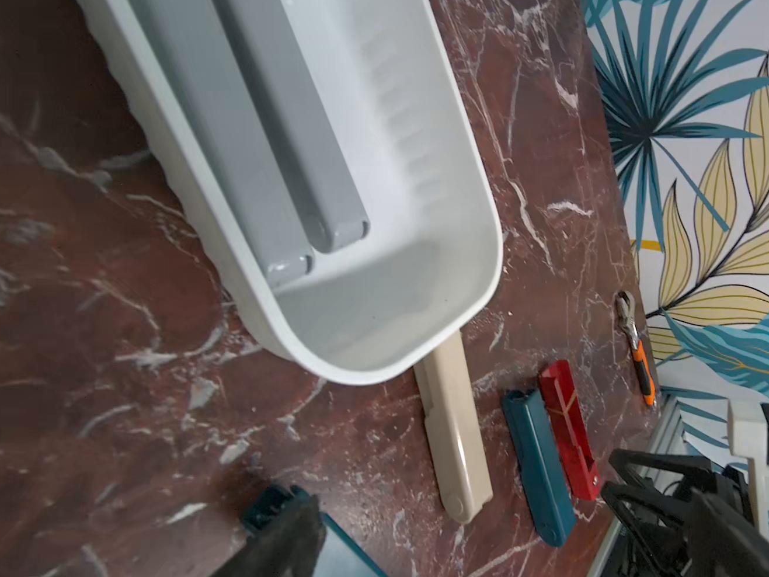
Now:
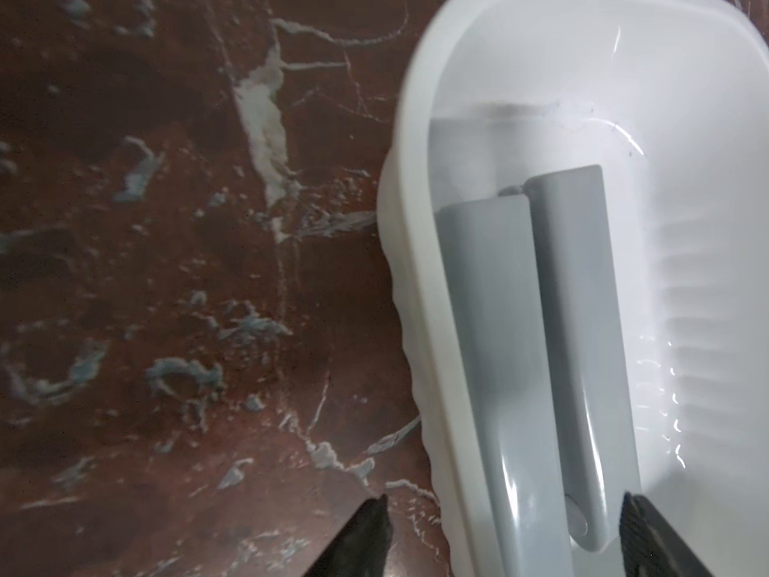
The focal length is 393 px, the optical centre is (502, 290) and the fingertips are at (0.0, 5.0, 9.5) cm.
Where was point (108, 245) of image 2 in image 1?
out of view
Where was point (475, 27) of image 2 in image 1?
out of view
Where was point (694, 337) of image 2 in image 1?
[405, 128]
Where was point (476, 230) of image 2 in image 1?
out of view
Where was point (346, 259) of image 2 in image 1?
[34, 1]
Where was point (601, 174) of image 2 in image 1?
out of view
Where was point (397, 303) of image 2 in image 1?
[93, 31]
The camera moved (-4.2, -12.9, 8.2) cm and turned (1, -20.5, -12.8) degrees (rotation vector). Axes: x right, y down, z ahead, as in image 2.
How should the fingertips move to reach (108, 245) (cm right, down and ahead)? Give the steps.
In image 1: out of view, so can't triangulate
Depth by eye ≈ 10.0 cm
Right of the camera = (x - centre x) × depth / focal length = (108 - 502) × 10.0 / 393 = -10.0 cm
Down from the camera = (y - centre y) × depth / focal length = (245 - 290) × 10.0 / 393 = -1.1 cm
From the fingertips = (right, down, depth) - fingertips = (-10.0, -1.1, 10.0) - (0.0, 5.0, 9.5) = (-10.0, -6.1, 0.5) cm
Is that point where the fingertips would close? no
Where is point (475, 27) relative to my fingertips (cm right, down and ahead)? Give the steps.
In image 1: out of view, so can't triangulate
Depth by eye ≈ 8.6 cm
Right of the camera ≈ -0.6 cm
Down from the camera ≈ -5.4 cm
From the fingertips = (right, down, depth) - fingertips = (-0.6, -5.4, 8.6) - (0.0, 5.0, 9.5) = (-0.6, -10.4, -0.9) cm
Is that point where the fingertips would close? no
